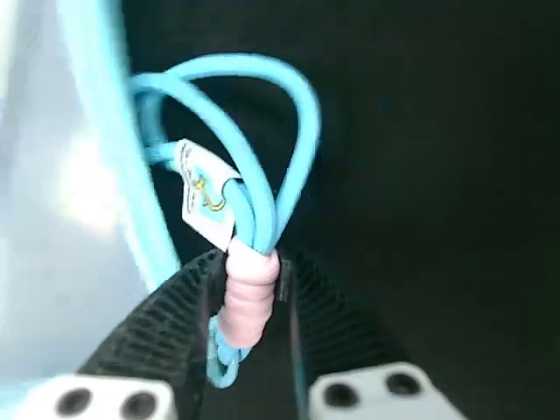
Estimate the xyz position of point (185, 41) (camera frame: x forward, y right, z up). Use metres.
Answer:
(0.144, -0.032, 0.059)

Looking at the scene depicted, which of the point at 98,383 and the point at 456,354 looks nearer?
the point at 98,383

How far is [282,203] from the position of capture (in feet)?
0.401

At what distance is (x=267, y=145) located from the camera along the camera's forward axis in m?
0.152

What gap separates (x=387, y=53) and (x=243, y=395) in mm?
149

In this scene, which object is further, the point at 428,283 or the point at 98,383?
the point at 428,283

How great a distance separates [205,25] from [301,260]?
90 mm

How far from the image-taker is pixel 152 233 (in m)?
0.137

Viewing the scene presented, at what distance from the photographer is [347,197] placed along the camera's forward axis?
0.156 m

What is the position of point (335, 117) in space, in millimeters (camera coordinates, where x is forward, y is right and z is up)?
(150, 23, 33)

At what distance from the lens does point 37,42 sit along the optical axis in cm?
14.4

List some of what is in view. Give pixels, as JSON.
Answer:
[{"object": "white tag", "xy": [206, 192]}]

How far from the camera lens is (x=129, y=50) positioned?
0.145 m

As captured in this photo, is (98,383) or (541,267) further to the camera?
(541,267)

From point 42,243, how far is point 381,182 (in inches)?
5.31

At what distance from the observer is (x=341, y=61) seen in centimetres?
14.6

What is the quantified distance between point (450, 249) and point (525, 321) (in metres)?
0.047

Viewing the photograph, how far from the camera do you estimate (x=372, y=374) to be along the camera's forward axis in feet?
0.266
